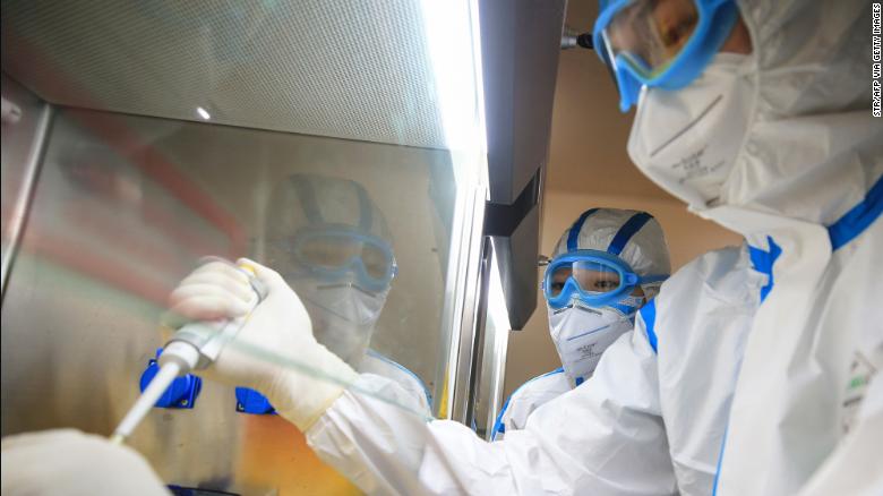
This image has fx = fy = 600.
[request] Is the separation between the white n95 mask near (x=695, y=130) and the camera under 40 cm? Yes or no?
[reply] No
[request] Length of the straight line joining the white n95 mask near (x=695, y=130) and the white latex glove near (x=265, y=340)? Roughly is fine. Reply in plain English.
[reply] The segment joining the white n95 mask near (x=695, y=130) and the white latex glove near (x=265, y=340) has a length of 44 cm.
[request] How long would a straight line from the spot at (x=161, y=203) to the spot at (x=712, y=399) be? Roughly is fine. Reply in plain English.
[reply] Going straight from the spot at (x=161, y=203) to the spot at (x=712, y=399) covers 63 cm.
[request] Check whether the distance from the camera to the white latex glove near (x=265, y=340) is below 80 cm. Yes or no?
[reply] Yes
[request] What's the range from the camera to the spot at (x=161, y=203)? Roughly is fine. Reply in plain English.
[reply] The spot at (x=161, y=203) sits 41 cm from the camera.
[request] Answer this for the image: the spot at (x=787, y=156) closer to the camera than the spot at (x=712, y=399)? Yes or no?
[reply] Yes
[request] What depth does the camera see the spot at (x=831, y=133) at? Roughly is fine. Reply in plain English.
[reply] Relative to the camera, the spot at (x=831, y=133) sits at a depth of 56 cm.
